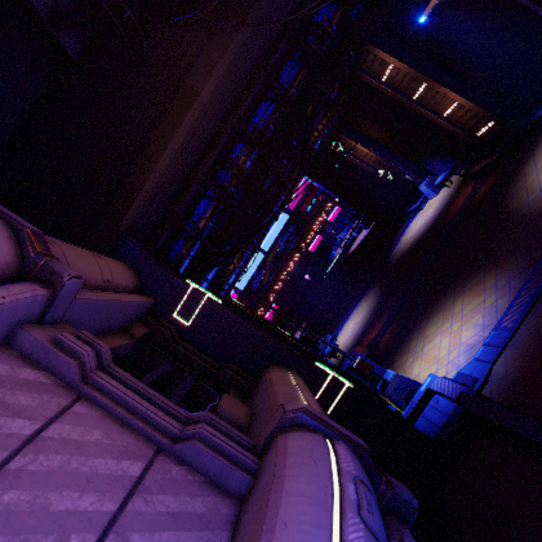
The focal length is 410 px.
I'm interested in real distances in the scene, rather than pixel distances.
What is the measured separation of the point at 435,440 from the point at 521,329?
338cm

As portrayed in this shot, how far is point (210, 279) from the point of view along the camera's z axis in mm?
14633

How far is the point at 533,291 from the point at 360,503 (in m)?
9.60

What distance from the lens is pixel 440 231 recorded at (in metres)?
21.5

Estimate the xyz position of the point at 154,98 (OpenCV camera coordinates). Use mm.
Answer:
(-2752, -3933, 9709)

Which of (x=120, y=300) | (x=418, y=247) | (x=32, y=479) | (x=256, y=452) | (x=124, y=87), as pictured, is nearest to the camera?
(x=32, y=479)

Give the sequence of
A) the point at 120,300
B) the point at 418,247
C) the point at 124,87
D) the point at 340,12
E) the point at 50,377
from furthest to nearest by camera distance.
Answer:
1. the point at 418,247
2. the point at 340,12
3. the point at 124,87
4. the point at 120,300
5. the point at 50,377

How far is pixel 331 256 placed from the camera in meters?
59.8

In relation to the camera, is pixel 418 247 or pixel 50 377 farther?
pixel 418 247

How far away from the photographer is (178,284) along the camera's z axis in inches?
378

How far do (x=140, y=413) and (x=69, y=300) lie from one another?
5.70 ft

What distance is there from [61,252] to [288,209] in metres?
41.2

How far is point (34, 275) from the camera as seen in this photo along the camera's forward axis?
14.9ft

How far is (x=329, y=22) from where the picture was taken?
1416cm

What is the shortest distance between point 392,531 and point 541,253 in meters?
10.3

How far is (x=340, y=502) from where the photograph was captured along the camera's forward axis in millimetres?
3391

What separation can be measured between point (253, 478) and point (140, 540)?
1.39 meters

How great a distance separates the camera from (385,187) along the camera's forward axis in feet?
112

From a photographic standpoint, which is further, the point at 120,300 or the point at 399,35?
the point at 399,35

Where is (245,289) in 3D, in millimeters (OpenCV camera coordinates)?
(-3025, 2303, 46328)

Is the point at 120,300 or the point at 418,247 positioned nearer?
the point at 120,300

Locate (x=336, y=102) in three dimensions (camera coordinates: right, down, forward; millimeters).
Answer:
(3342, -8973, 24037)

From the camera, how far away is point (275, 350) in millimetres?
9571
